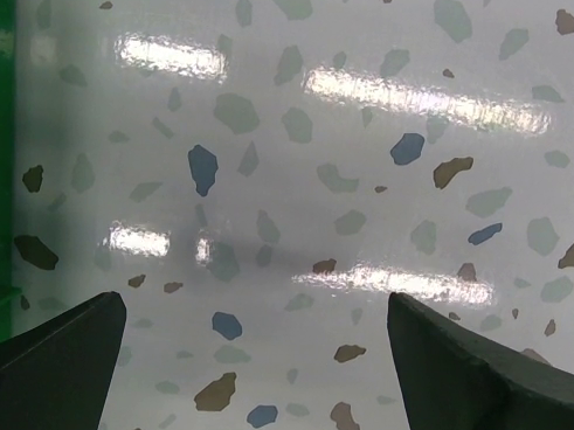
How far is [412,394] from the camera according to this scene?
0.399 ft

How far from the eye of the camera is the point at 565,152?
202 millimetres

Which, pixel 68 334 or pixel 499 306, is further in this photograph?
pixel 499 306

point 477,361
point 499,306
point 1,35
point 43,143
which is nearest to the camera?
point 477,361

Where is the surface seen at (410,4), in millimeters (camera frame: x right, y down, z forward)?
(50, -86, 187)

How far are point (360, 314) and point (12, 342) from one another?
15.1 cm

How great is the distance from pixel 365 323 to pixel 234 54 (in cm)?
13.4

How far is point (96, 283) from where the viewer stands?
0.675 feet

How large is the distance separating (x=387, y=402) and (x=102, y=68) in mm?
202

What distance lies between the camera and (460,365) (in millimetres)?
91

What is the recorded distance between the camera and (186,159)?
196 millimetres

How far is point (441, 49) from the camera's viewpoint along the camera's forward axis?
191 mm

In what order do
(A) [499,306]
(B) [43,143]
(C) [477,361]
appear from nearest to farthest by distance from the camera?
(C) [477,361] → (B) [43,143] → (A) [499,306]

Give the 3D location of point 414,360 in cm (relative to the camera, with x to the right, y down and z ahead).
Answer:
(3.4, 3.9, 12.1)

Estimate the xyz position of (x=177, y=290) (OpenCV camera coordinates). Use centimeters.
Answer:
(-5.1, 3.5, 20.8)

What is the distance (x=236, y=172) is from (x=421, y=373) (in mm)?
116

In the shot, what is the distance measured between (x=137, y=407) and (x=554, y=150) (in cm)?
22.8

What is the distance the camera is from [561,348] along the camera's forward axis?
221 mm

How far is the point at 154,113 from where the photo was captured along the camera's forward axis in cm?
19.2

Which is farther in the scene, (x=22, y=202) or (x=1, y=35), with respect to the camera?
(x=22, y=202)

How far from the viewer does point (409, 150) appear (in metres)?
0.199

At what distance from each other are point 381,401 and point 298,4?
0.186 metres

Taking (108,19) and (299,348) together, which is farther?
(299,348)
